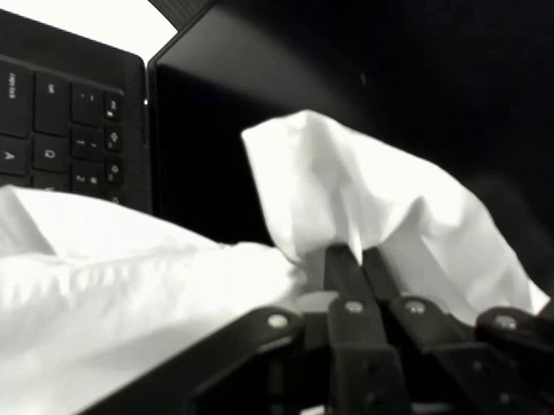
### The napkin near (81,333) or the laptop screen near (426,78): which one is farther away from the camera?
The laptop screen

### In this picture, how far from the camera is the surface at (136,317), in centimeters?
15.9 centimeters

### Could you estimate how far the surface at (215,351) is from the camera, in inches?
4.3 inches

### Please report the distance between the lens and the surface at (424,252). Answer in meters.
0.166 meters

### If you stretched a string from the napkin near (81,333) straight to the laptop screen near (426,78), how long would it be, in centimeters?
14.9 centimeters

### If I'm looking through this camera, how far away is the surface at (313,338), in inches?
4.9 inches

